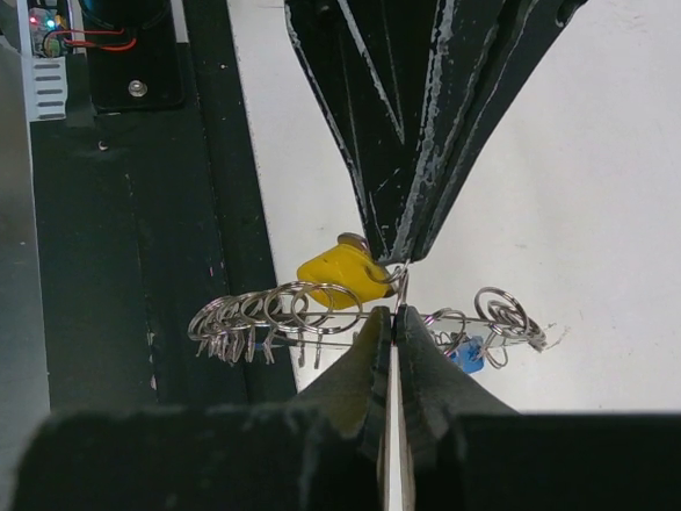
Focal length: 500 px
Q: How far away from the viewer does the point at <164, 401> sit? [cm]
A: 37.8 cm
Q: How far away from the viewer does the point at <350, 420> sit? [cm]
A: 6.9 cm
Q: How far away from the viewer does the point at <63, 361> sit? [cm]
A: 37.5 cm
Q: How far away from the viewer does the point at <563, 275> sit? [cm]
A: 45.6 cm
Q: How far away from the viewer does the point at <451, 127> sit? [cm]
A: 12.4 cm
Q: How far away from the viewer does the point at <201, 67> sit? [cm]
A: 45.7 cm
